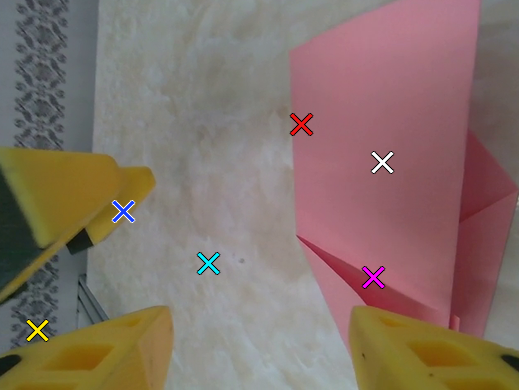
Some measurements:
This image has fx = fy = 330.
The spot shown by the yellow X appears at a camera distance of 0.576 m.
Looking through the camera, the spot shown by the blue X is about 0.213 m away.
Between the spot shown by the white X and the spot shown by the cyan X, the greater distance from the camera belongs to the spot shown by the cyan X.
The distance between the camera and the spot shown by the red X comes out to 0.177 m.
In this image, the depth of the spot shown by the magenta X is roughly 0.141 m.
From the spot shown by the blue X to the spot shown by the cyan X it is 0.077 m.
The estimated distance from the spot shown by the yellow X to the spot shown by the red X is 0.647 m.
